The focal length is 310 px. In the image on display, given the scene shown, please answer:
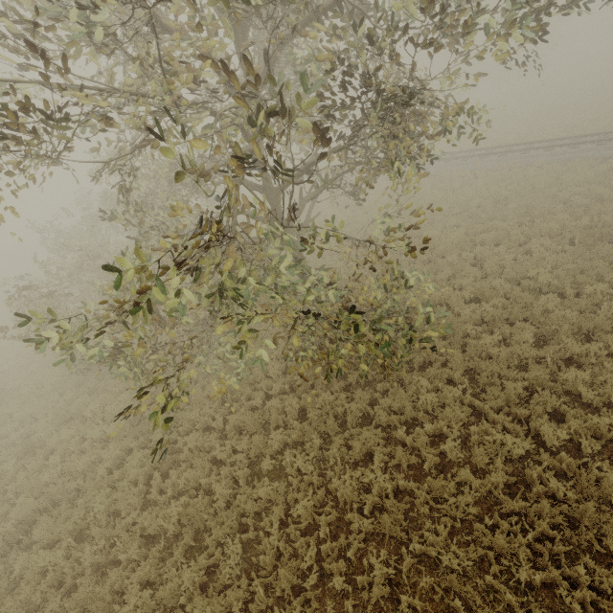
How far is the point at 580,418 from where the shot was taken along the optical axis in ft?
22.4

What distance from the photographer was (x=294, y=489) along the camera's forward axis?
7.31 m

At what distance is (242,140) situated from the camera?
4.37 meters

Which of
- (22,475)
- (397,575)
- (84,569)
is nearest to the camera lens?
(397,575)

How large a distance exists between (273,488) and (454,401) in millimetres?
5033

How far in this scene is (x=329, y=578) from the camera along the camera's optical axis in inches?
229

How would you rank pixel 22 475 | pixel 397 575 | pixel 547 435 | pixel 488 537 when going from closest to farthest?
pixel 488 537
pixel 397 575
pixel 547 435
pixel 22 475

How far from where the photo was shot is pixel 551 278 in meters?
9.98

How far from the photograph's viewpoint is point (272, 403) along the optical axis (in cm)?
902

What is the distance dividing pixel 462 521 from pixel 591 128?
27153mm

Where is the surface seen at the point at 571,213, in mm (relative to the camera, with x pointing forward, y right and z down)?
(13125, 11341, -3999)

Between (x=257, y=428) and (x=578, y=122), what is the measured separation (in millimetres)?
31928

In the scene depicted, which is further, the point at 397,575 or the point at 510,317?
the point at 510,317

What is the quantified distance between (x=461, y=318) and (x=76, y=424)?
1330 cm

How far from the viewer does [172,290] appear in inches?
179

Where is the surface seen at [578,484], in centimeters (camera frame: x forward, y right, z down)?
(576, 510, 334)

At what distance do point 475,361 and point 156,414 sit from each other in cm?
825

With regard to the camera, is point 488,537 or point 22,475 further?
point 22,475

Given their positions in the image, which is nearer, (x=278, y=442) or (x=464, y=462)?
(x=464, y=462)

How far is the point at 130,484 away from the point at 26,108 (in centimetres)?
896

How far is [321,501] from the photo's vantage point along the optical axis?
22.6 ft
